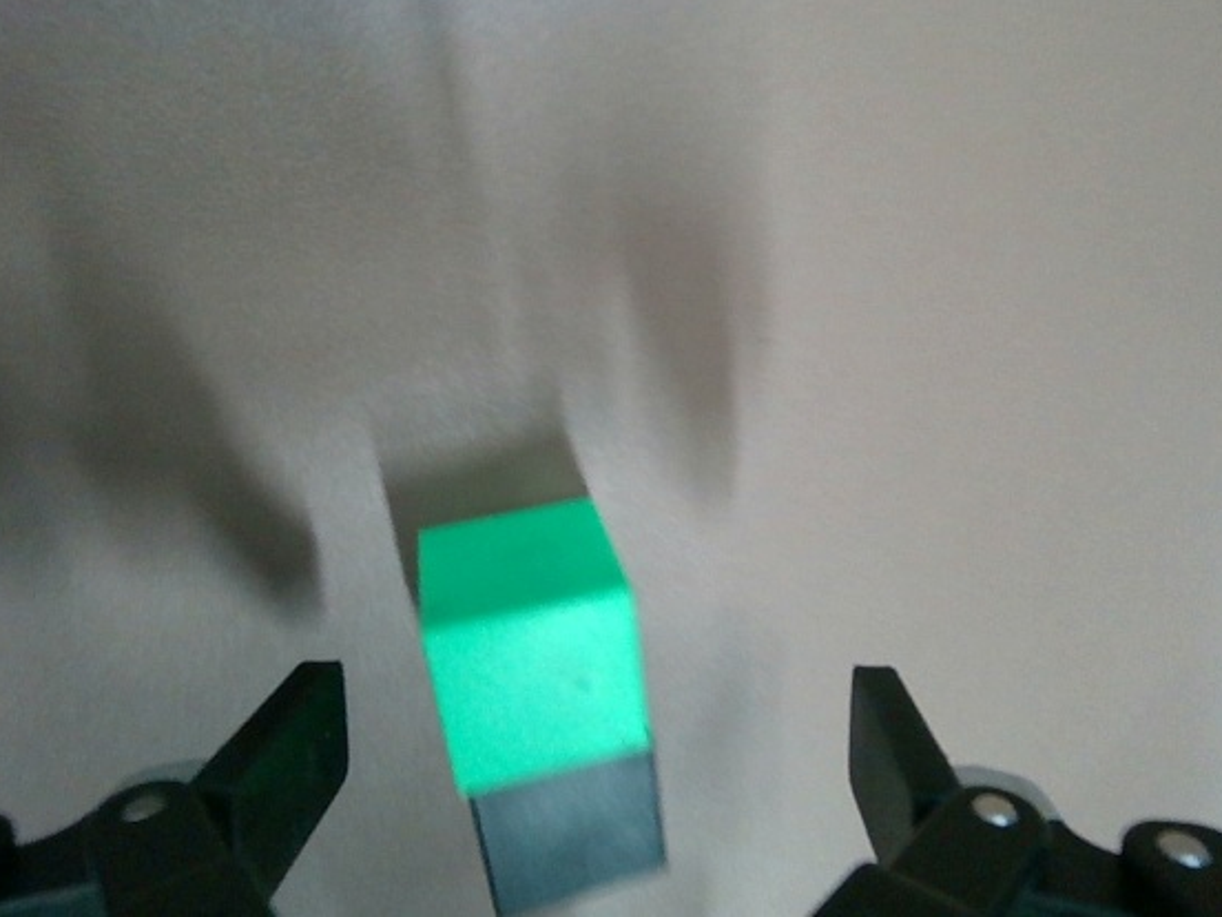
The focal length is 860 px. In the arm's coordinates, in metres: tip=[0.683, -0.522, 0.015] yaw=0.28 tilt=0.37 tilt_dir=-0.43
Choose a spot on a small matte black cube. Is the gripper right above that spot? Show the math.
Small matte black cube: pixel (576, 829)
Where the gripper would land: (601, 719)
Gap right in the image ≈ -0.008 m
Gap up in the image ≈ -0.010 m
Image right, in the arm's axes = (cos(yaw), sin(yaw)) = (cos(0.28), sin(0.28)) = (0.961, 0.276)
Image up, in the arm's axes = (-sin(yaw), cos(yaw)) = (-0.276, 0.961)
Move = gap right * image right + gap up * image up = -0.008 * (0.961, 0.276) + (-0.010) * (-0.276, 0.961) = (-0.005, -0.012) m
New position = tip + move = (0.683, -0.522) + (-0.005, -0.012) = (0.678, -0.534) m
Distance to move = sqrt((-0.005)^2 + (-0.012)^2) = 0.013 m
Lined up (within 0.02 m)? 0.013 < 0.02, so yes
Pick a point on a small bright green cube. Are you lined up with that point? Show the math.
Small bright green cube: pixel (523, 590)
Where the gripper would land: (601, 719)
Gap right in the image ≈ -0.013 m
Gap up in the image ≈ 0.038 m
Image right, in the arm's axes = (cos(yaw), sin(yaw)) = (cos(0.28), sin(0.28)) = (0.961, 0.276)
Image up, in the arm's axes = (-sin(yaw), cos(yaw)) = (-0.276, 0.961)
Move = gap right * image right + gap up * image up = -0.013 * (0.961, 0.276) + 0.038 * (-0.276, 0.961) = (-0.023, 0.033) m
New position = tip + move = (0.683, -0.522) + (-0.023, 0.033) = (0.660, -0.489) m
Distance to move = sqrt((-0.023)^2 + 0.033^2) = 0.040 m
Lined up (within 0.02 m)? 0.040 >= 0.02, so no
